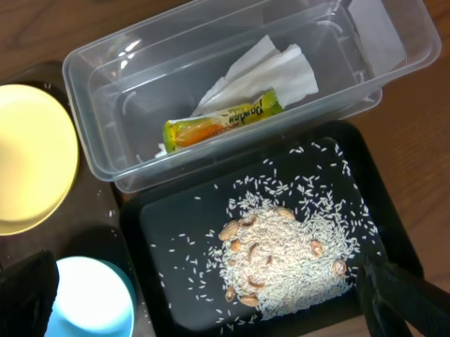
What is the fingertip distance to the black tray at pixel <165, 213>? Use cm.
Estimated at 26.5 centimetres.
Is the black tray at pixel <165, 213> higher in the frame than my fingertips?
Yes.
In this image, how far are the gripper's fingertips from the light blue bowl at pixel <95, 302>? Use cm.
I'd put it at 31.0 centimetres.
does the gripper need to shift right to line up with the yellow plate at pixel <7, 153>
No
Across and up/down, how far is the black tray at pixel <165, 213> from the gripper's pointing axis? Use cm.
The in-plane displacement from the gripper axis to the black tray at pixel <165, 213> amounts to 4.6 centimetres left and 12.6 centimetres down.
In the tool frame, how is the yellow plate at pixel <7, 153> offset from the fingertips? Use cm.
The gripper should go 25.4 centimetres left, 7.4 centimetres down and 28.5 centimetres forward.
